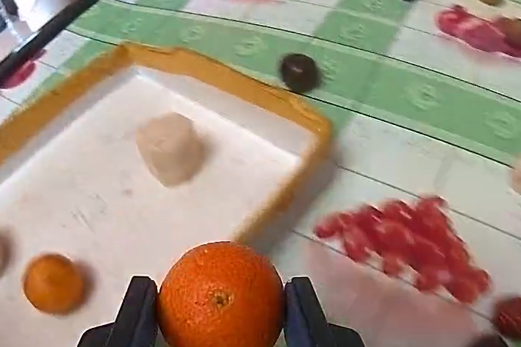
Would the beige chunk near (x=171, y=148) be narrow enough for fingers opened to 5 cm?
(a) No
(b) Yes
b

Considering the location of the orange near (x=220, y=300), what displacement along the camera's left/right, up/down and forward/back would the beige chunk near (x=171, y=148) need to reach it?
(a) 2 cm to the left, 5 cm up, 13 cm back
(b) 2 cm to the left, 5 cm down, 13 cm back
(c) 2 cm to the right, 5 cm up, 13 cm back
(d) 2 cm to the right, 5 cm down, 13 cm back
d

